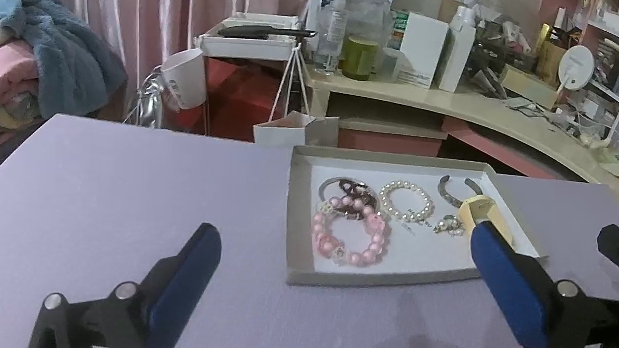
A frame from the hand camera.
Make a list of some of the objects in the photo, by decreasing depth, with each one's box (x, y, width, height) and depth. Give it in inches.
- green glass jar: [342, 35, 36, 46], 27.8 in
- white paper bag: [253, 44, 86, 103], 24.8 in
- white shallow box: [196, 34, 101, 27], 23.6 in
- white paper cup: [161, 49, 46, 60], 21.0 in
- pearl bracelet: [379, 180, 54, 42], 13.8 in
- white shallow box: [286, 147, 260, 139], 11.9 in
- pink bead bracelet: [311, 197, 76, 69], 11.0 in

